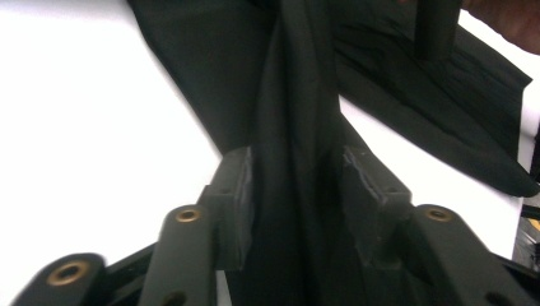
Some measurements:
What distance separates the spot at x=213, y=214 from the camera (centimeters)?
Approximately 7.2 centimeters.

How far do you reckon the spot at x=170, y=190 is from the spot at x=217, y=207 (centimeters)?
Best guess: 4.6 centimeters.

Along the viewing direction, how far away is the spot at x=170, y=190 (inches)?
It's roughly 4.3 inches from the lens.

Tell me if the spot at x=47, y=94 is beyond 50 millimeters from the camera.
Yes

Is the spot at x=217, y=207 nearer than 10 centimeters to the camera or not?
Yes

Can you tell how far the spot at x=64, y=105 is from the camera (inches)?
About 4.4 inches from the camera.

